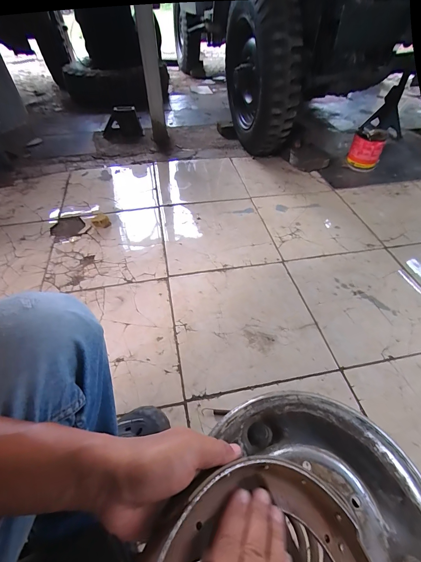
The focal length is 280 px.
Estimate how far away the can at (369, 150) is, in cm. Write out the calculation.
Opposite edges: (373, 129), (358, 170)
True span: about 21.9 cm
Apparent span = sqrt((373 - 358)^2 + (170 - 129)^2) = 44 px
Depth = focal length * true span / apparent span = 280 * 21.9 / 44 = 139.4 cm
